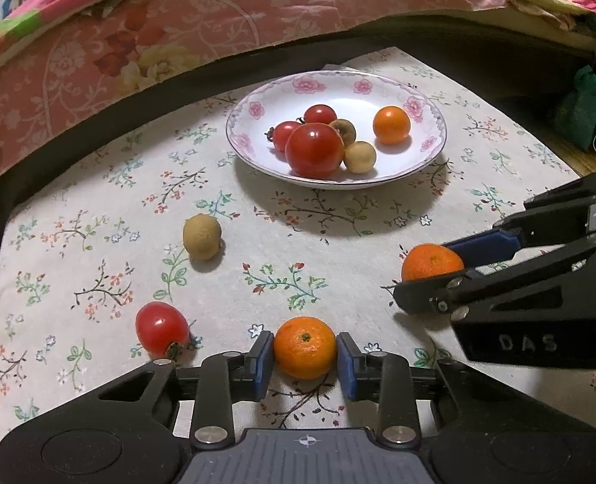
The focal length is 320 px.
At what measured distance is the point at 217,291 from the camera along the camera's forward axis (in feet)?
0.64

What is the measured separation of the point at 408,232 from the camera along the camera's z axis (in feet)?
0.69

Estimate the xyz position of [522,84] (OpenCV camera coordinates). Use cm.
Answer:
(56.9, -42.2, 59.9)

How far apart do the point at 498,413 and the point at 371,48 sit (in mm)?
445

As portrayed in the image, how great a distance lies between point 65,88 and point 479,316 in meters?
0.39

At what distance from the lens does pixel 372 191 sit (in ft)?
0.77

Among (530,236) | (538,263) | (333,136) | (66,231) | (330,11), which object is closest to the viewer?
(538,263)

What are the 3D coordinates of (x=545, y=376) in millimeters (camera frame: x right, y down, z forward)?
(150, 78, 137)

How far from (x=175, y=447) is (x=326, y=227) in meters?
0.18

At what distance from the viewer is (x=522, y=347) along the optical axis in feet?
0.25

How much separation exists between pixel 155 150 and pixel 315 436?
313mm

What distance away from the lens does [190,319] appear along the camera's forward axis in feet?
0.60

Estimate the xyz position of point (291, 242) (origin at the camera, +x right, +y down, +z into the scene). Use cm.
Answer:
(-0.5, 0.0, 21.2)

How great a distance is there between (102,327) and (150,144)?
20.4 cm

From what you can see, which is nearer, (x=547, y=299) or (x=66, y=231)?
(x=547, y=299)

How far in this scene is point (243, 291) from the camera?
0.19 meters

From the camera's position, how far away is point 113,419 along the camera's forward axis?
0.187ft

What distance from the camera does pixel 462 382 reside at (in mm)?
75

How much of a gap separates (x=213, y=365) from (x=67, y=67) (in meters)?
0.34

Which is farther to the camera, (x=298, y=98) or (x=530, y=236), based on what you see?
(x=298, y=98)

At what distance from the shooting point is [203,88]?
324mm

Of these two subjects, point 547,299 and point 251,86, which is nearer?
point 547,299

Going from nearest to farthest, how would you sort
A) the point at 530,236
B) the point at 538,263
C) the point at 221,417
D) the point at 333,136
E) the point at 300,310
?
the point at 221,417
the point at 538,263
the point at 530,236
the point at 300,310
the point at 333,136
